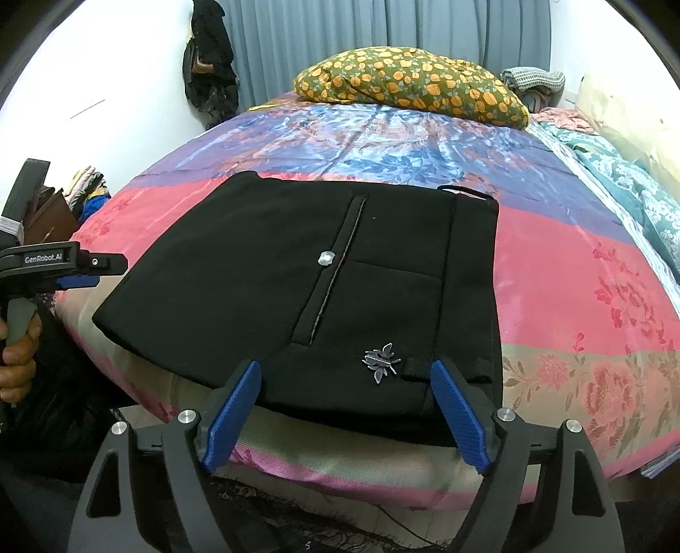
Prompt: Please determine whether the surface at (135,222) is closer to the camera than the surface at (302,291). Reply YES or NO.
Response: NO.

Prompt: The surface at (465,125) and the surface at (397,428): which one is nearer to the camera?
Response: The surface at (397,428).

Prompt: In three-dimensional space, how far apart are the surface at (465,125) and the surface at (135,222), in millimetres? A rough figure will do.
Response: ~916 millimeters.

Prompt: quick q: the surface at (253,429) farther from cam than the surface at (415,229)? Reply YES or NO.
Response: NO.

